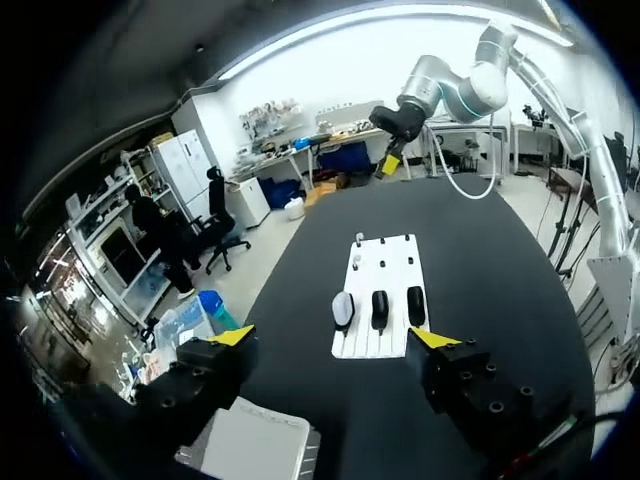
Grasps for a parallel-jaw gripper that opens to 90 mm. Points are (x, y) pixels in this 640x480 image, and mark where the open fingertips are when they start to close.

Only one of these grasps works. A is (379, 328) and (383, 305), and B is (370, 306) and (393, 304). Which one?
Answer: B

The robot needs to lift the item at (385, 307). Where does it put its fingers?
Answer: [[367, 317], [395, 315]]

